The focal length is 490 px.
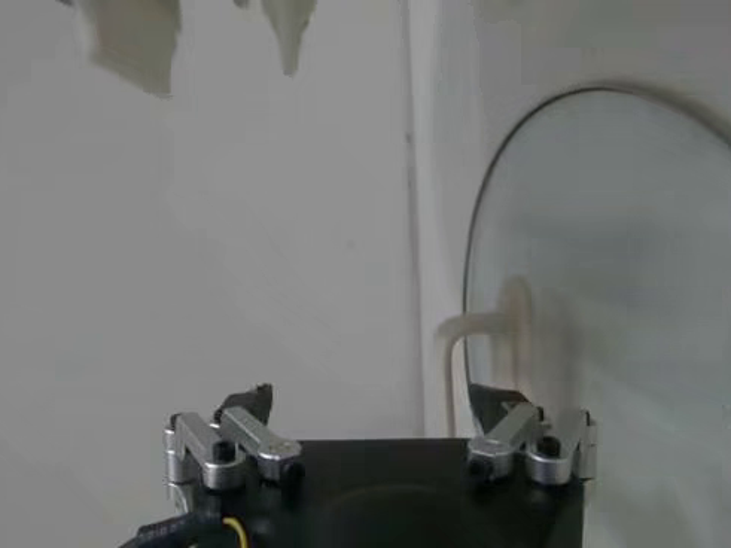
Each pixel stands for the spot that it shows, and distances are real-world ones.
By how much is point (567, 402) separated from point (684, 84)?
0.508ft

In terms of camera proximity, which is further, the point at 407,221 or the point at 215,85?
the point at 407,221

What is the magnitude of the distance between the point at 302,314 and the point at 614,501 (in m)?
0.37

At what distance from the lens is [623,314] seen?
0.20 m

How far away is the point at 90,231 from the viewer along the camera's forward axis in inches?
19.43

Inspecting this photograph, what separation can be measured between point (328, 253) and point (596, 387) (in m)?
0.35

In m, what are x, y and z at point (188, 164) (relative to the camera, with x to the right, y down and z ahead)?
(-0.182, -0.112, 0.495)

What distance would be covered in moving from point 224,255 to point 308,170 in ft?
0.42

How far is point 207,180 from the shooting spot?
501mm

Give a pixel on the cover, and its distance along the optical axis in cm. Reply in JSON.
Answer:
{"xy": [640, 328], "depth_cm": 19.5}

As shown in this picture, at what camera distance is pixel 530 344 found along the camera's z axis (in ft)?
0.94

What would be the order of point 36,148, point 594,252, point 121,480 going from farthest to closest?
1. point 121,480
2. point 36,148
3. point 594,252

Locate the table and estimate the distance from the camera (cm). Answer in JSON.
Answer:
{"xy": [164, 300], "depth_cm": 51.9}

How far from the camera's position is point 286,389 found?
0.56m

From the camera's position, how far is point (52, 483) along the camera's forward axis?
0.54m

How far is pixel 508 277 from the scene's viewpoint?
0.31m

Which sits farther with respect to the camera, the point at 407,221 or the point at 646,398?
the point at 407,221

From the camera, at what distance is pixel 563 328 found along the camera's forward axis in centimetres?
25.1

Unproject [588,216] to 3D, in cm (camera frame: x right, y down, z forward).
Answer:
(9.9, -2.5, 22.1)
